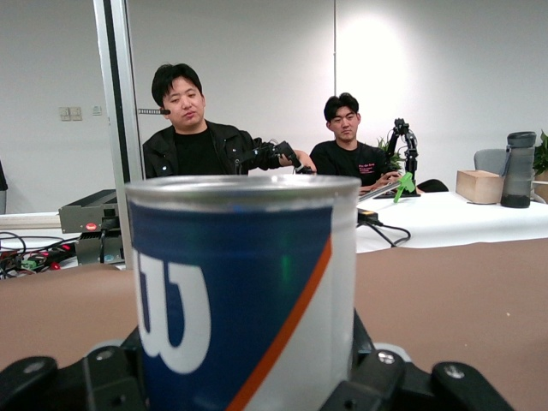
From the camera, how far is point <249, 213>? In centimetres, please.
Approximately 8.4 centimetres.

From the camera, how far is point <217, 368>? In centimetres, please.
Approximately 9.0 centimetres.

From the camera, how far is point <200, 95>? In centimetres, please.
Approximately 144.8 centimetres.

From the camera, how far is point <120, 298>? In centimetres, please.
Approximately 47.0 centimetres.

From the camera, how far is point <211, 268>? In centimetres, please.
Approximately 8.6 centimetres.

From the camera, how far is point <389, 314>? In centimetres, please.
Approximately 42.5 centimetres.

